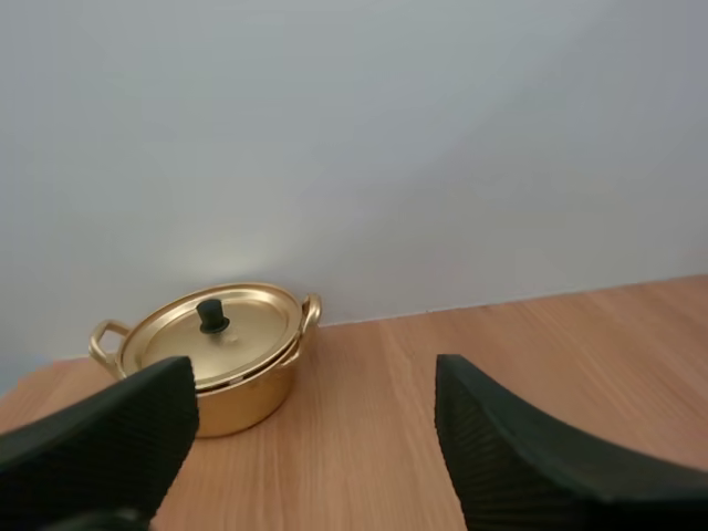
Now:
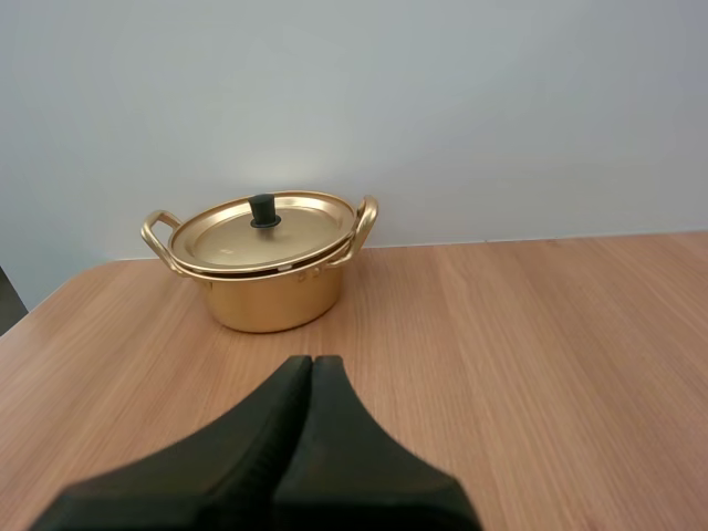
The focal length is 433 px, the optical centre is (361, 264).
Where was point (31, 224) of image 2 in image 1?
out of view
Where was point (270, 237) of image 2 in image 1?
[220, 342]
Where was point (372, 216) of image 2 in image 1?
[316, 314]
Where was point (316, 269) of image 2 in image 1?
[268, 373]
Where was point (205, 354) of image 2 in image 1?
hidden
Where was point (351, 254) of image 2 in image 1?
[299, 352]
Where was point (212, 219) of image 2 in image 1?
[161, 321]
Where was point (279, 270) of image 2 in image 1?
[230, 383]
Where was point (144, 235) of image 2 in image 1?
[91, 350]
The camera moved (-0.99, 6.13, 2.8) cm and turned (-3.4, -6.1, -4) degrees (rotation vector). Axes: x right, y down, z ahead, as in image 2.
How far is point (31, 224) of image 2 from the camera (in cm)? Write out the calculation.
In image 1: out of view, so can't triangulate
Depth by eye ≈ 49.8 cm
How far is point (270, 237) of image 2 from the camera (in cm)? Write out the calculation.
In image 1: (220, 342)
Lens distortion: small
Without the rotation = (220, 342) rotated by (3.4, 6.1, 4) degrees = (266, 306)
Disparity in y = 306 - 237 = 69 px
Pixels from centre = 306 - 264 = 42 px
Depth = (focal length × move down - pixels from centre × move ahead) / disparity = (433 × 6.13 - 42 × 2.8) / 69 = (2654.29 - 117.6) / 69 = 2536.69 / 69 = 36.8 cm
